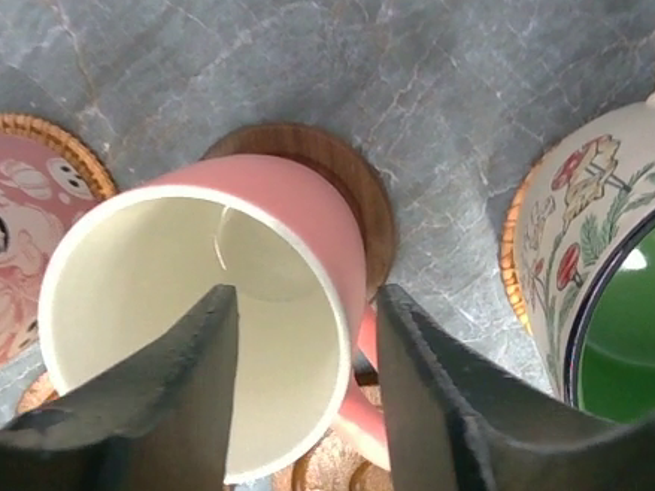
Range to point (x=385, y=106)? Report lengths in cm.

Around 24.5 centimeters

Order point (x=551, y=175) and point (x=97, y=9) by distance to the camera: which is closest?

Point (x=551, y=175)

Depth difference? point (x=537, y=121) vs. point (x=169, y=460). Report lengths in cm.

Around 16.1 centimeters

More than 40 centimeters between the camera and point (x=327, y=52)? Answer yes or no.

No

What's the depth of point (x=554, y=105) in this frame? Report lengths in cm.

Around 23.5 centimeters

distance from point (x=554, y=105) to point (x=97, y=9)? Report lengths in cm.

Around 18.1 centimeters

